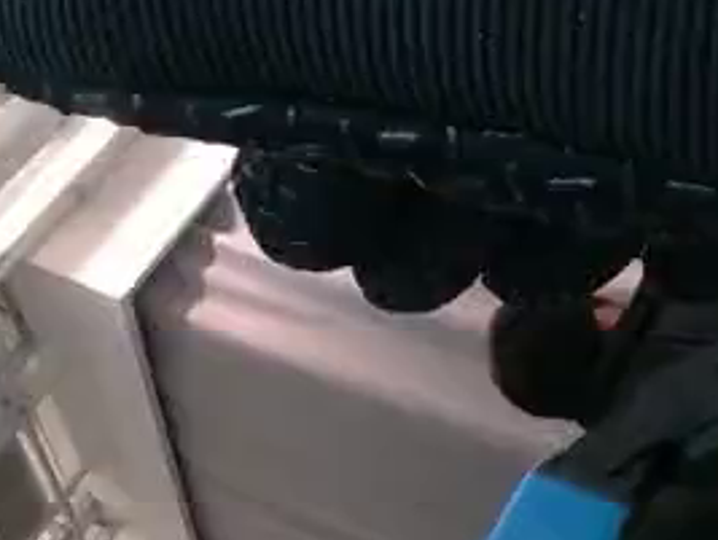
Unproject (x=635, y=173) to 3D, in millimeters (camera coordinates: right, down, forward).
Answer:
(17, -6, 67)

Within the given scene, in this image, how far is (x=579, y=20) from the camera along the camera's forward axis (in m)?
0.065

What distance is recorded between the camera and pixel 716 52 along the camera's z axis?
0.062 meters

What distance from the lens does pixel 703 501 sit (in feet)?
0.669

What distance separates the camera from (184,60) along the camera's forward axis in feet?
0.244

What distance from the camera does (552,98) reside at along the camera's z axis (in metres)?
0.066

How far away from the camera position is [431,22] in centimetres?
6.7

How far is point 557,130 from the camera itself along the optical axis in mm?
67

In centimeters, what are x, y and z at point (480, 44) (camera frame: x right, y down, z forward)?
(0.7, -1.3, 6.7)

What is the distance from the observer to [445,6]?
6.6cm

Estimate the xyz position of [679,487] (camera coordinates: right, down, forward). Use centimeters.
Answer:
(6.2, 4.2, 20.2)

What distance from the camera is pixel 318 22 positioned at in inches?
2.73
